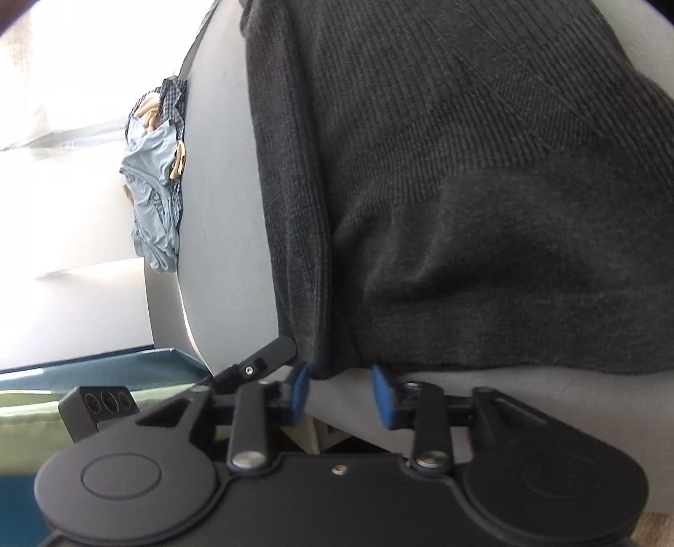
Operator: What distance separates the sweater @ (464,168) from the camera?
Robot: Somewhere near 99 millimetres.
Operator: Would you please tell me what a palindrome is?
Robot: A palindrome is a word or phrase that reads the same forwards and backwards.
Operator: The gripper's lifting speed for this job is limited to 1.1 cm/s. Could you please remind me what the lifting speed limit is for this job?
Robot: 1.1 cm/s
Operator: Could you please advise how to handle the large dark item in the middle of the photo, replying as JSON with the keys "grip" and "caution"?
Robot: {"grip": "pinch a folded edge gently and lift slowly", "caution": "avoid snagging or stretching the knit"}
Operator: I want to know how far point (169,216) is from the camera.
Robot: Maybe 681 millimetres.
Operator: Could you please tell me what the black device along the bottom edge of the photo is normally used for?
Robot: It is normally used for grasping and holding objects.
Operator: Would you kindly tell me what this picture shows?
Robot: A dark ribbed knit garment lies on a pale grey surface in front of a black gripper with blue tips, with a small heap of light blue, checked and tan fabric farther away.
